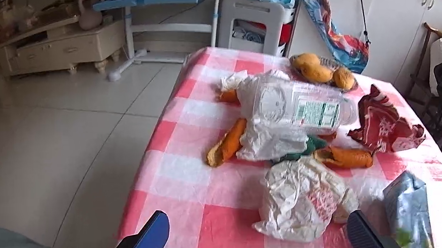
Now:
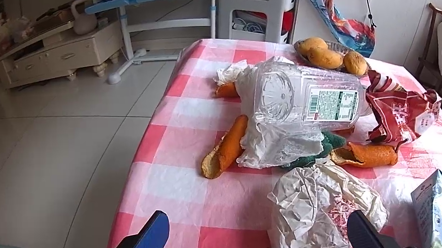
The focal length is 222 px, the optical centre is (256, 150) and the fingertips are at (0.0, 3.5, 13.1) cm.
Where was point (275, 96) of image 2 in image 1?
[270, 103]
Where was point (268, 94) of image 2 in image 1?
[265, 101]
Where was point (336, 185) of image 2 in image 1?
[315, 176]
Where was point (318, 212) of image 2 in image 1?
[300, 195]
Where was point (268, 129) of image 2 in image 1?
[263, 130]
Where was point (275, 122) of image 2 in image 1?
[269, 125]
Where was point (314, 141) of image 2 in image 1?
[300, 142]
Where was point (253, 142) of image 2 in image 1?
[250, 140]
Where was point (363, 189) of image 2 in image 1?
[338, 181]
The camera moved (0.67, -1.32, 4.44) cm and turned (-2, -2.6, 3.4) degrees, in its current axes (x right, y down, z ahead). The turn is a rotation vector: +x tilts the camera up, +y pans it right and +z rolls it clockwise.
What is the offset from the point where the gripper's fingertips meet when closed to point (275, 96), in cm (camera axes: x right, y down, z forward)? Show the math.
In image 1: (270, 103)
Lens distortion: small
Corrected for the turn = (270, 103) rotated by (2, 2.6, -3.4) degrees = (277, 94)
Disparity in x = 277 - 275 = 2 px, too small to triangulate
Estimated depth ≈ 18.2 cm
Right of the camera ≈ 1.6 cm
Down from the camera ≈ -4.6 cm
Offset = (right, down, depth) - fingertips = (1.6, -4.6, 18.2) - (0.0, 3.5, 13.1) = (1.6, -8.1, 5.1) cm
Between the fingers? no
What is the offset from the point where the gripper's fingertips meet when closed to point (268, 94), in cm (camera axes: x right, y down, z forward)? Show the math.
In image 1: (265, 101)
Lens distortion: small
Corrected for the turn = (265, 101) rotated by (2, 2.6, -3.4) degrees = (272, 92)
Disparity in x = 272 - 268 = 4 px, too small to triangulate
Estimated depth ≈ 18.5 cm
Right of the camera ≈ 1.1 cm
Down from the camera ≈ -4.8 cm
Offset = (right, down, depth) - fingertips = (1.1, -4.8, 18.5) - (0.0, 3.5, 13.1) = (1.1, -8.3, 5.4) cm
Between the fingers? no
